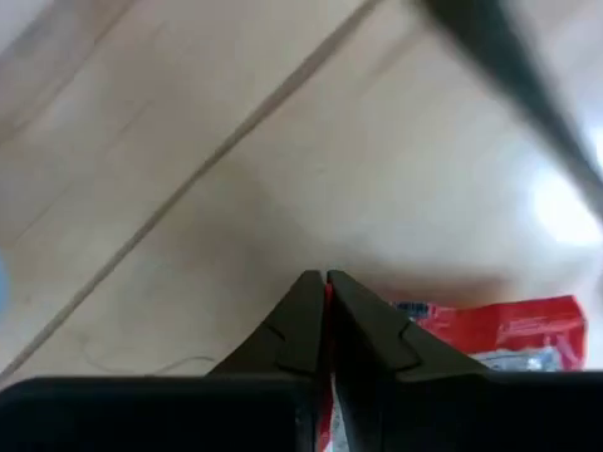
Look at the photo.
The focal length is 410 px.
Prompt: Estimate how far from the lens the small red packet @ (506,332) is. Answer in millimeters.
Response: 130

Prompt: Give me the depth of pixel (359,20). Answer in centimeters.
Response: 9.9

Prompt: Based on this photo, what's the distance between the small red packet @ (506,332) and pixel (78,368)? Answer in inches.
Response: 5.0

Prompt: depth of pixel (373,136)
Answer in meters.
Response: 0.112

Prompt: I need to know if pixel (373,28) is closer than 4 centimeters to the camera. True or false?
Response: False.

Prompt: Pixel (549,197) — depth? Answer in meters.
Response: 0.142

